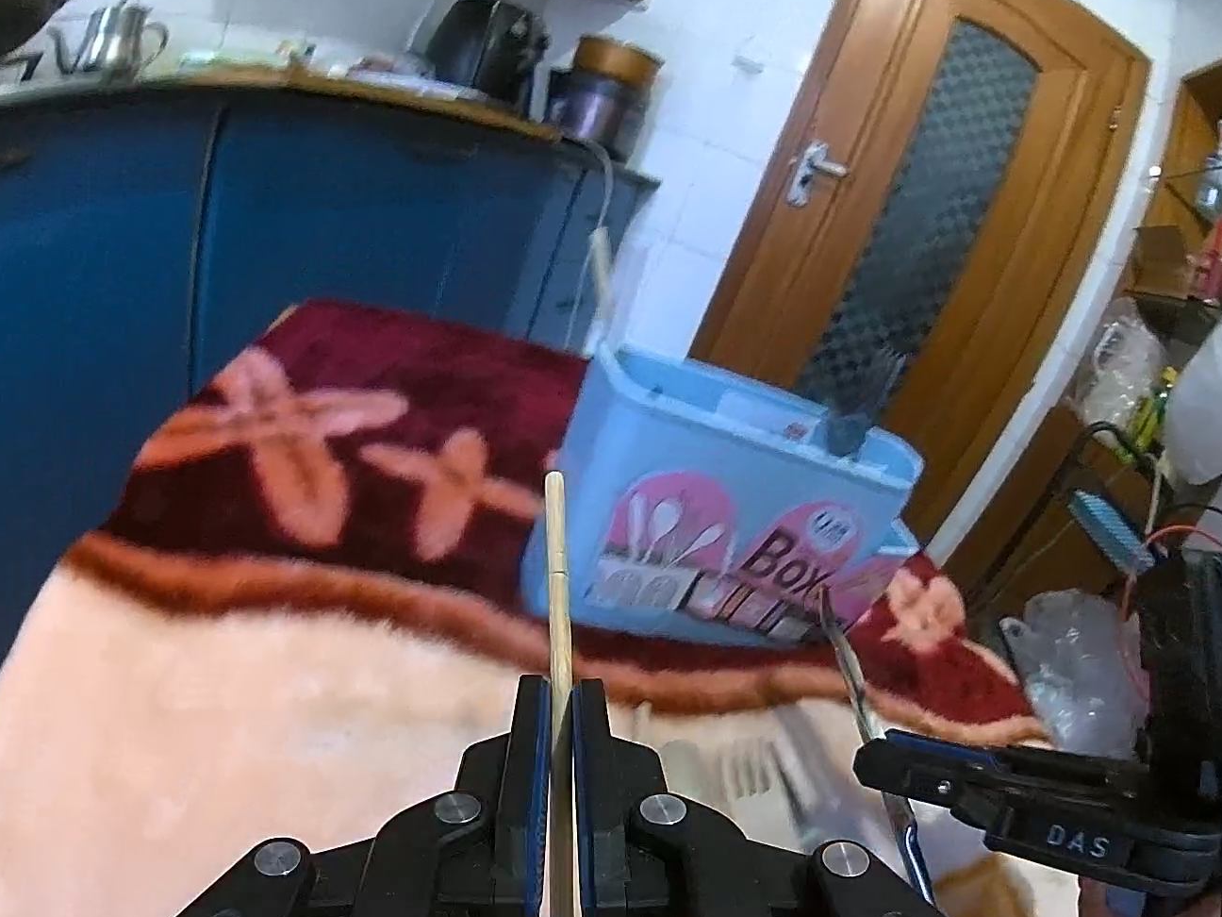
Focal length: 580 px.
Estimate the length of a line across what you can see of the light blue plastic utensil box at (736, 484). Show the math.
Actual span: about 12.5 cm
Edge pixels: (707, 641), (755, 382)
Apparent span = sqrt((755 - 707)^2 + (641 - 382)^2) = 263 px
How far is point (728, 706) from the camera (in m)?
0.24
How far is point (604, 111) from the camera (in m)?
1.10
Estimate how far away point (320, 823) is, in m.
0.15
